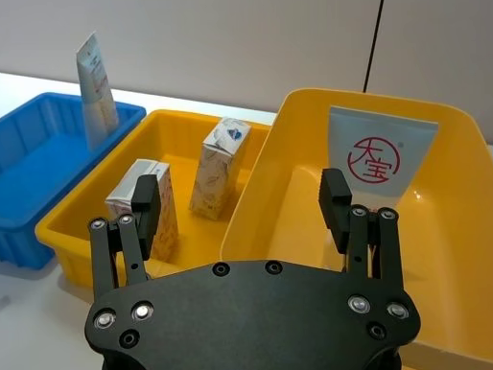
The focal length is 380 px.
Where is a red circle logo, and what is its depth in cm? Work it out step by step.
Location: (373, 159)
Endpoints: (347, 160), (399, 160)
Span in pixels = 399 - 347 = 52 px
Real span ~ 3.7 cm
Depth = focal length * real span / span in pixels = 380 * 3.7 / 52 = 27.0 cm
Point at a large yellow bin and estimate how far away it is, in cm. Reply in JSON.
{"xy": [465, 248], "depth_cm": 33.6}
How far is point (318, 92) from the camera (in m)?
0.426
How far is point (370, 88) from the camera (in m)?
0.559
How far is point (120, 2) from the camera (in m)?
0.612
